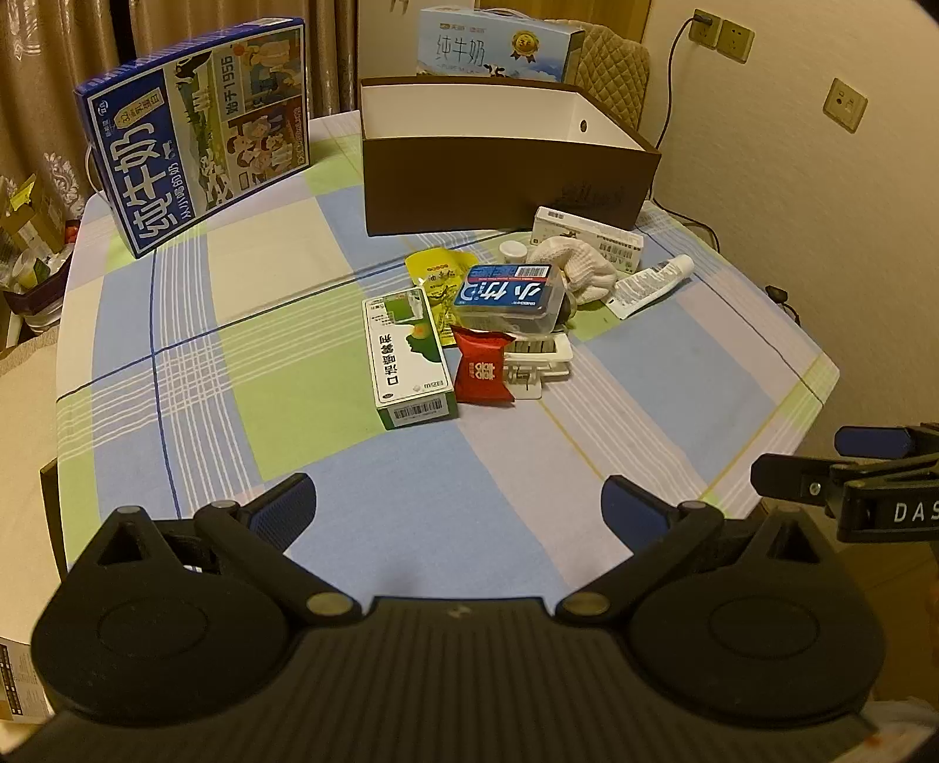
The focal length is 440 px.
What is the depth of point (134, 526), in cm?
7.2
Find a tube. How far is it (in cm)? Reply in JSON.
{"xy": [649, 282], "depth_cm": 44.0}
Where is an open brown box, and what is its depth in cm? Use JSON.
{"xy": [499, 193], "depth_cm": 44.9}
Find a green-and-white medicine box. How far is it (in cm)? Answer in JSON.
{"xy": [408, 357], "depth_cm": 32.1}
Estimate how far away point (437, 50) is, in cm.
62.8
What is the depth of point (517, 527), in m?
0.281
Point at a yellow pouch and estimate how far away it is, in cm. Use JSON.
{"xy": [438, 275], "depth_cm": 39.5}
